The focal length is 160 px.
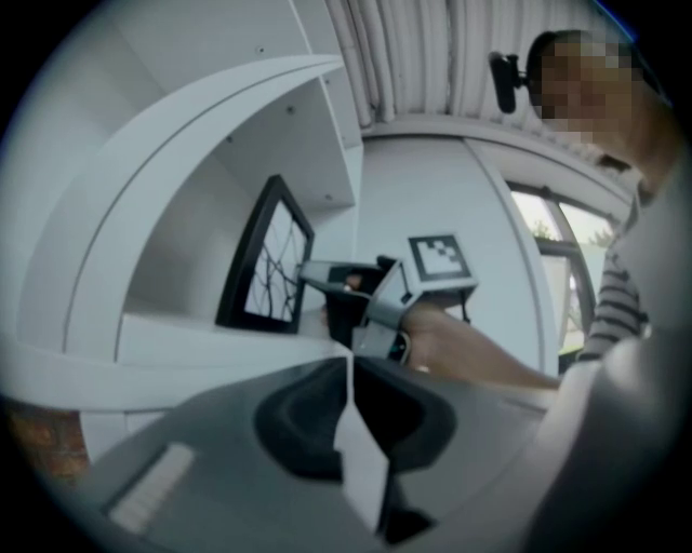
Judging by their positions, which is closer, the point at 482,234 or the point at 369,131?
the point at 482,234

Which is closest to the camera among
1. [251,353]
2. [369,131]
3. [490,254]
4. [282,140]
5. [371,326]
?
[251,353]

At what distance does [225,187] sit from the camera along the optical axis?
10.32 inches

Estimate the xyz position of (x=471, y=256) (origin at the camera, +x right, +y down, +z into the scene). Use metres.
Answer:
(0.556, -0.092, 0.627)

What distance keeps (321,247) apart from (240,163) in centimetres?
24.1

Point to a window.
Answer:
[562, 271]

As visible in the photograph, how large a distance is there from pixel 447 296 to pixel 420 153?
130.2cm

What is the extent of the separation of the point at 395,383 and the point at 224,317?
11.7 cm

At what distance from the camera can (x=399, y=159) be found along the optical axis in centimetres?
98.3

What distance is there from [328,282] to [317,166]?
23.3 cm

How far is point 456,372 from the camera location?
0.394 feet

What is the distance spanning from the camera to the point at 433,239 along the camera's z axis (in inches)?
5.85

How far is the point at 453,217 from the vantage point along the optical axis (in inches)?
28.33

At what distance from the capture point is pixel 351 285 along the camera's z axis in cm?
16.8

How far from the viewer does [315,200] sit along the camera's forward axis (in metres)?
0.35

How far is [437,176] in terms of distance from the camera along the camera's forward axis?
0.84 m

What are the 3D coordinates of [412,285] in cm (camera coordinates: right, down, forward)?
(5.3, 0.7, 12.8)

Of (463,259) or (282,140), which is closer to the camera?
(463,259)
